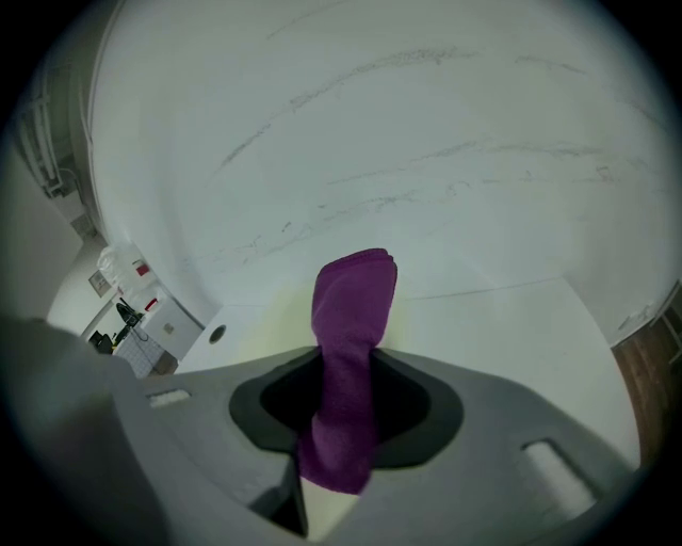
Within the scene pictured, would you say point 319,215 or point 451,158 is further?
point 319,215

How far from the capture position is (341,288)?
114 mm

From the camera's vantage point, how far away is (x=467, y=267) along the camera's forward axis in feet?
0.659

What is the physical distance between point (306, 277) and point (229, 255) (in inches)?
7.72

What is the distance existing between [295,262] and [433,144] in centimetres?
26.3

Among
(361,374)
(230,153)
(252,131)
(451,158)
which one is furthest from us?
(230,153)

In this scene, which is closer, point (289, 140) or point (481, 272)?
point (289, 140)

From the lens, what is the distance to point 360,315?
105 millimetres

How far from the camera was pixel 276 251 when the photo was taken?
0.906 feet

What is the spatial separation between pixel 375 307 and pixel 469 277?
0.662 ft

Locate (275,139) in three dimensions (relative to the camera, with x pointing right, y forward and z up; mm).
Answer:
(-83, 158, 163)

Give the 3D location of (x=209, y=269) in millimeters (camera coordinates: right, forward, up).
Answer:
(-386, 391, 3)

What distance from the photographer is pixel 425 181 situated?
0.154 m

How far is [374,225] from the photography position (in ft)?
0.668

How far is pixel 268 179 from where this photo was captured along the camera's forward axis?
196 millimetres

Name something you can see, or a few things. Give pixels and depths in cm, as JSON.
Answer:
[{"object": "cloth", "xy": [351, 321], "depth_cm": 10.3}]

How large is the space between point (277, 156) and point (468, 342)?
0.350 metres

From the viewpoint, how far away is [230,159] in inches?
7.23
